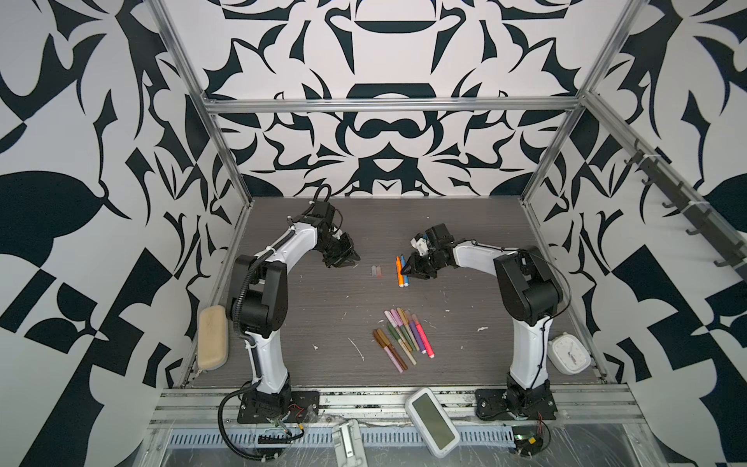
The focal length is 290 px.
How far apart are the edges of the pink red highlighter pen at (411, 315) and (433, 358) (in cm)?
13.4
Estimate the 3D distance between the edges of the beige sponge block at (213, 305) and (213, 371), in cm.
18.2
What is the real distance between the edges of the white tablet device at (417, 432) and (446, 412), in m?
0.080
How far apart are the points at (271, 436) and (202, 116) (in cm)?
96.2
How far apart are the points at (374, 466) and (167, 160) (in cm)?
93.6
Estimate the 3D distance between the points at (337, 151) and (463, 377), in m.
0.851
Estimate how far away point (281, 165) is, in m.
1.152
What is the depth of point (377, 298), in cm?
95.5
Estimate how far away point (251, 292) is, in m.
0.536
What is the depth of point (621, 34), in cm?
78.6
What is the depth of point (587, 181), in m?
0.926
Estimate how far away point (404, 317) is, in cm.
90.3
